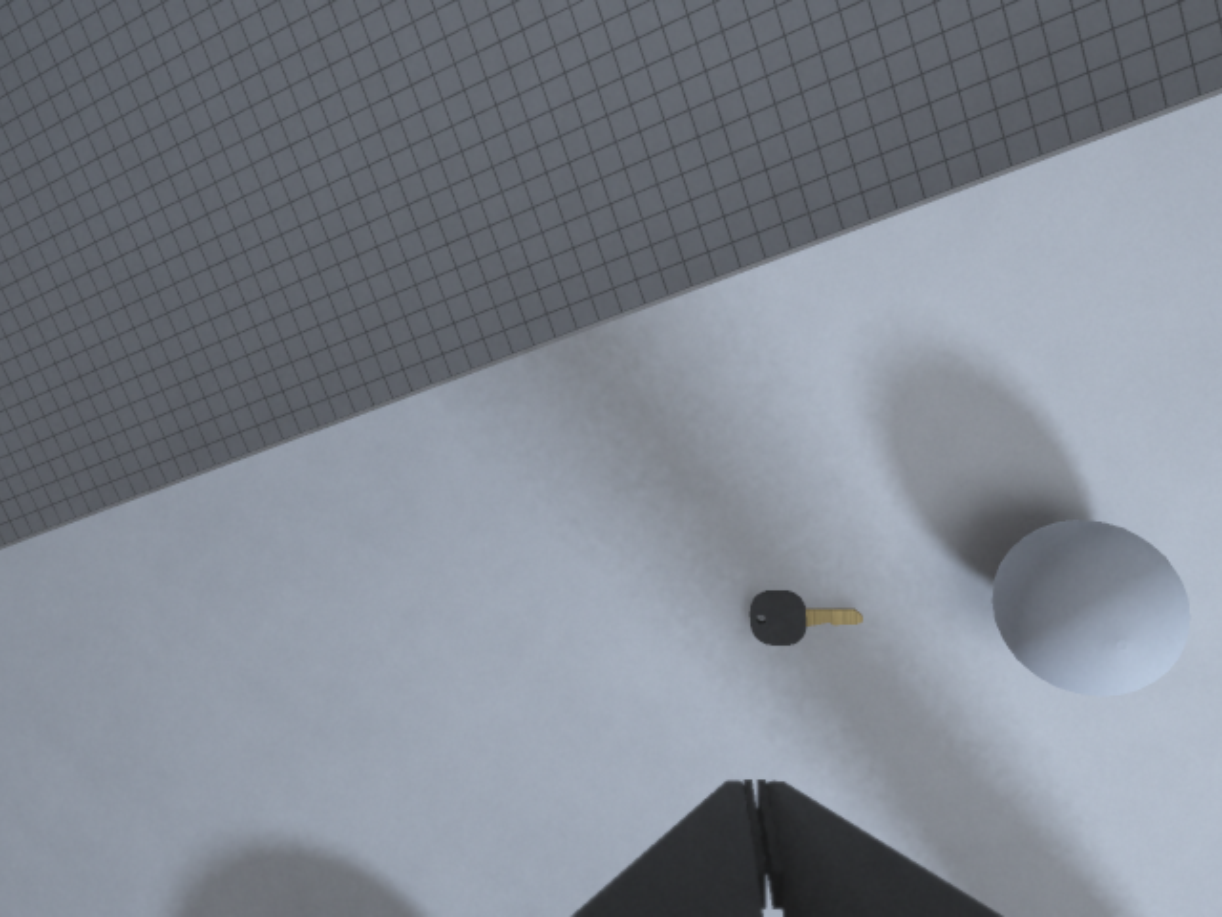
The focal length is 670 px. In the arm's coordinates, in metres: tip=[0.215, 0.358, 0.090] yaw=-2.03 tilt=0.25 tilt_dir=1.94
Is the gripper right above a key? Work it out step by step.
Key: at (793, 618)
Where the gripper would land: (792, 520)
Error right in the picture ≈ 0.002 m
Error up in the picture ≈ -0.039 m
Picture right, in the arm's axes = (cos(yaw), sin(yaw)) = (cos(-2.03), sin(-2.03)) = (-0.443, -0.896)
Picture up, in the arm's axes = (-sin(yaw), cos(yaw)) = (0.896, -0.443)
Move = error right × picture right + error up × picture up = 0.002 × (-0.443, -0.896) + (-0.039) × (0.896, -0.443) = (-0.036, 0.015) m
Target = tip + move = (0.215, 0.358) + (-0.036, 0.015) = (0.179, 0.373) m
Distance to move = √((-0.036)² + 0.015²) = 0.039 m
Lined up (within 0.02 m)? 0.039 ≥ 0.02, so no
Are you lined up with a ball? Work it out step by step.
Ball: at (1091, 608)
Where the gripper would land: (792, 520)
Error right in the picture ≈ 0.090 m
Error up in the picture ≈ -0.006 m
Picture right, in the arm's axes = (cos(yaw), sin(yaw)) = (cos(-2.03), sin(-2.03)) = (-0.443, -0.896)
Picture up, in the arm's axes = (-sin(yaw), cos(yaw)) = (0.896, -0.443)
Move = error right × picture right + error up × picture up = 0.090 × (-0.443, -0.896) + (-0.006) × (0.896, -0.443) = (-0.045, -0.078) m
Target = tip + move = (0.215, 0.358) + (-0.045, -0.078) = (0.170, 0.280) m
Distance to move = √((-0.045)² + (-0.078)²) = 0.090 m
Lined up (within 0.02 m)? 0.090 ≥ 0.02, so no
